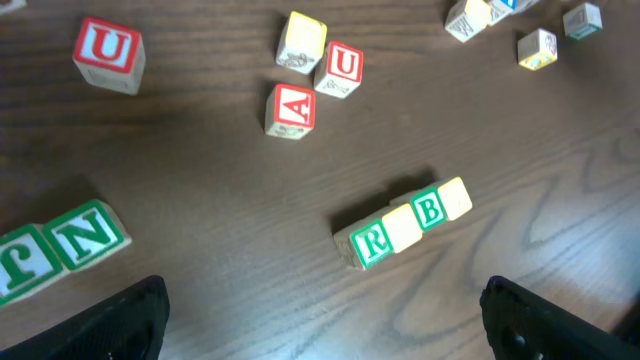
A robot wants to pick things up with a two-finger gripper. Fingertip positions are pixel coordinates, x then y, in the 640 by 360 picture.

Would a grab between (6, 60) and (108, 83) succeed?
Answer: No

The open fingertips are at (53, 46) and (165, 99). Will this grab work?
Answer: Yes

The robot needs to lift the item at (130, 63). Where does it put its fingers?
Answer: [[67, 54], [160, 76]]

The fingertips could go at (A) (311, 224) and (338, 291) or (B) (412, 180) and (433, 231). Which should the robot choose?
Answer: B

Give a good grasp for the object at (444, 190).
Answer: [[386, 189], [410, 248]]

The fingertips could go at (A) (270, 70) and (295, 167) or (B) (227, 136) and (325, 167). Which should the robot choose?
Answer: A

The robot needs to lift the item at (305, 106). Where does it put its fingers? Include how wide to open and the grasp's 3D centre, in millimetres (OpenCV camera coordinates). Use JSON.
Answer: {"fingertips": [[250, 111], [315, 122]], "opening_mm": 53, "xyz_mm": [-30, -50, 255]}

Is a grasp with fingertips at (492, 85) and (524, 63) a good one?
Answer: No

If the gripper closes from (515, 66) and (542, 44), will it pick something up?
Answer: Yes

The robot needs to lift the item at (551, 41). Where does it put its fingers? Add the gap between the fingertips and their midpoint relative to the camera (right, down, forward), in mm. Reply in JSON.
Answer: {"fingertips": [[519, 22], [523, 79]], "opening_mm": 77, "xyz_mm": [240, -157, 388]}

